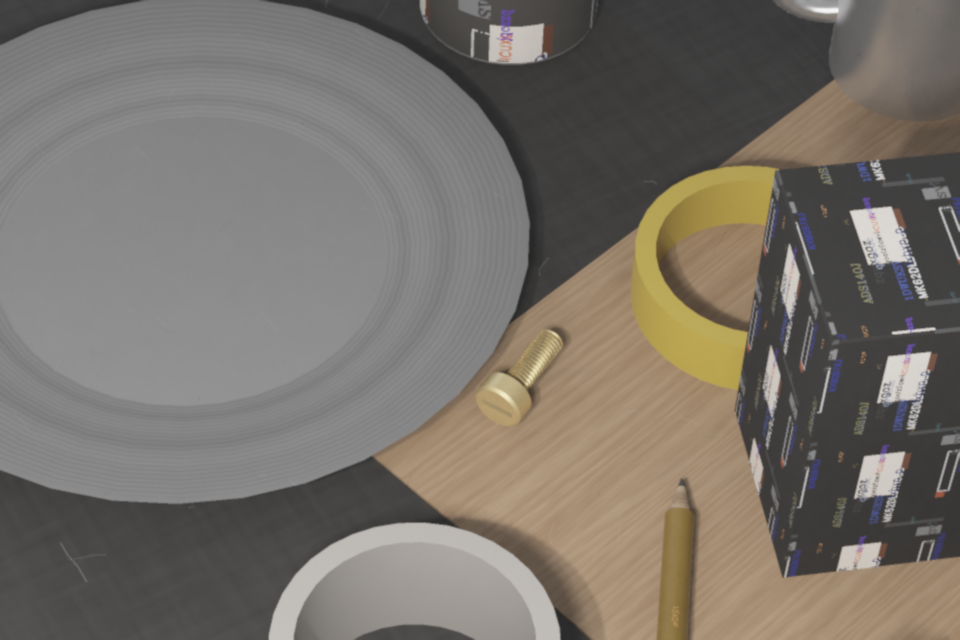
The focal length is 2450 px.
**Compute the depth of the plate at <238, 248> in camera coordinates. I need it in centimeters. Leave out the unit.**
92.6

**Tell me if the bolt at <514, 385> is beyond 200 centimeters from the camera. Return a boolean.**
false

**Estimate depth: the spot at <330, 363>. I need it in centimeters. Leave out the unit.**
89.0

**What depth would a depth sensor at the camera report for the spot at <227, 349> (centimeters)? Leave out the unit.**
89.4

